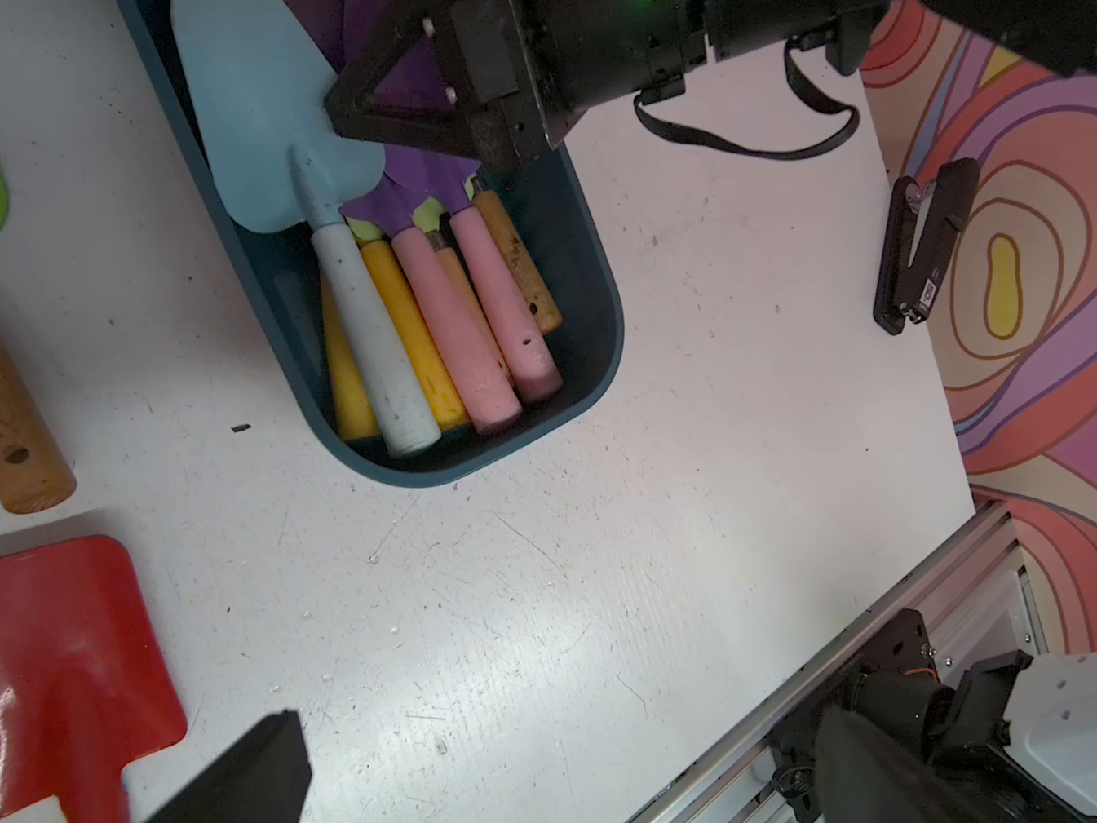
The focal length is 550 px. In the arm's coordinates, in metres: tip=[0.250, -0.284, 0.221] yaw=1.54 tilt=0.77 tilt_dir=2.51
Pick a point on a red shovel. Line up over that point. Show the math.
Red shovel: at (35, 640)
Going straight down, the gripper lands at: (359, 599)
Gap right in the image ~ -0.120 m
Gap up in the image ~ -0.006 m
Image right, in the arm's axes = (cos(yaw), sin(yaw)) = (cos(1.54), sin(1.54)) = (0.031, 1.000)
Image up, in the arm's axes = (-sin(yaw), cos(yaw)) = (-1.000, 0.031)
Move = gap right * image right + gap up * image up = -0.120 * (0.031, 1.000) + (-0.006) * (-1.000, 0.031) = (0.002, -0.120) m
New position = tip + move = (0.250, -0.284) + (0.002, -0.120) = (0.252, -0.404) m
Distance to move = sqrt(0.002**2 + (-0.120)**2) = 0.120 m
Lined up already (within 0.02 m)? 0.120 >= 0.02, so no
